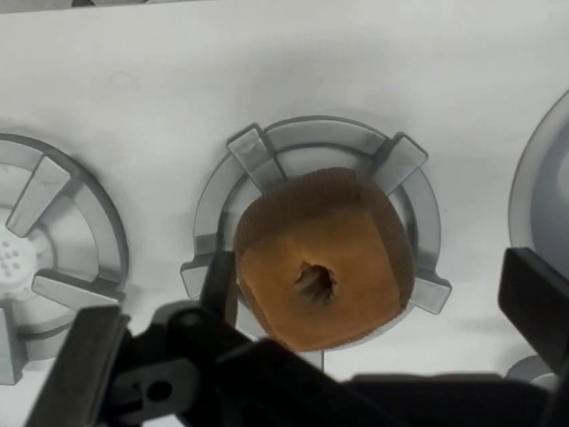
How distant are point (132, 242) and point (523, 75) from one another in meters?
0.221

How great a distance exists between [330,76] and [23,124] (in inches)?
6.32

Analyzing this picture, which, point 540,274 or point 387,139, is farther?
point 387,139

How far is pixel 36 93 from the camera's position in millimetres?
251

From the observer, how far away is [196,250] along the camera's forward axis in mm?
265

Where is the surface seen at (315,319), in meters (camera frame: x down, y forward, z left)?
(0.039, 0.180, -0.011)

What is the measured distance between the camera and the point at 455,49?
0.240 metres

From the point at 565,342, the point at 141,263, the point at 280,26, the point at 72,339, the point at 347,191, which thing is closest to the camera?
the point at 72,339

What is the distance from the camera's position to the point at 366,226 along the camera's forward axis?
0.175 meters

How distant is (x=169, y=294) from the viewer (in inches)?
11.04

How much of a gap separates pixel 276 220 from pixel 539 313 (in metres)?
0.092

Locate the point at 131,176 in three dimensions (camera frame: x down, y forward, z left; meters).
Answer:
(-0.020, 0.262, 0.081)

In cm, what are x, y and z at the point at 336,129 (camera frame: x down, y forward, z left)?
(-4.2, 24.5, -2.6)

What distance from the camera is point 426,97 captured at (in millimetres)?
247

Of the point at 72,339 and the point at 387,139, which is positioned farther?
the point at 387,139

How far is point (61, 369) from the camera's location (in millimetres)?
98

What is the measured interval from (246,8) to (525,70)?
140 mm

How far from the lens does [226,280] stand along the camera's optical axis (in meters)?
0.137

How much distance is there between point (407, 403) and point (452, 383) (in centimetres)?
1.3

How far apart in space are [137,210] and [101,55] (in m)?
0.081

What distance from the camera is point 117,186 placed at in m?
0.263

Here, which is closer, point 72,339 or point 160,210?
point 72,339

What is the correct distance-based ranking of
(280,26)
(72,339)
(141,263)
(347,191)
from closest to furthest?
(72,339)
(347,191)
(280,26)
(141,263)
